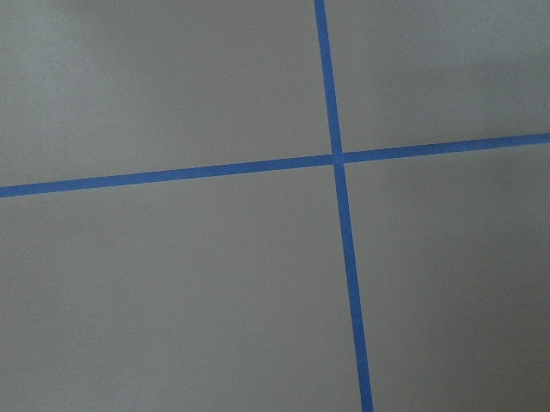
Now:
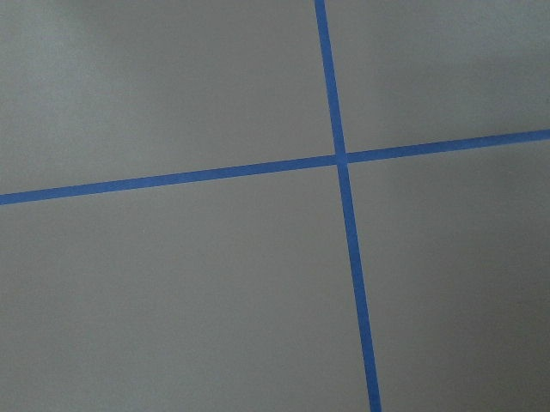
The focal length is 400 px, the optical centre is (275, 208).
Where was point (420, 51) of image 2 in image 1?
[419, 51]
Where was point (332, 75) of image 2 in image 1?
[330, 73]
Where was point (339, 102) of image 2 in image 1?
[337, 101]
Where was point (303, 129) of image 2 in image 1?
[300, 127]
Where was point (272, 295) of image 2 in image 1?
[266, 295]
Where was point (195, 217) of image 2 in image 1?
[189, 215]
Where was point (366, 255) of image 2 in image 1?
[361, 256]
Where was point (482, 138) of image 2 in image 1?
[479, 141]
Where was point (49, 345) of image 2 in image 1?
[38, 342]
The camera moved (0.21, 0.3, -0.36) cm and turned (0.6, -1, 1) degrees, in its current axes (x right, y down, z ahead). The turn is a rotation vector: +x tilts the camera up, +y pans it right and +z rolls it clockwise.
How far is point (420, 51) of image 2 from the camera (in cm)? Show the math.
In image 1: (419, 51)
Lens distortion: small
Corrected for the turn = (419, 51) rotated by (-0.6, 1, -1) degrees = (424, 52)
Disparity in x = 424 - 420 = 4 px, too small to triangulate
Estimated depth ≈ 39.2 cm
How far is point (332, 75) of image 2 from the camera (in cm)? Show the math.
In image 1: (330, 73)
Lens distortion: small
Corrected for the turn = (330, 73) rotated by (-0.6, 1, -1) degrees = (335, 76)
Disparity in x = 335 - 332 = 3 px, too small to triangulate
Estimated depth ≈ 39.2 cm
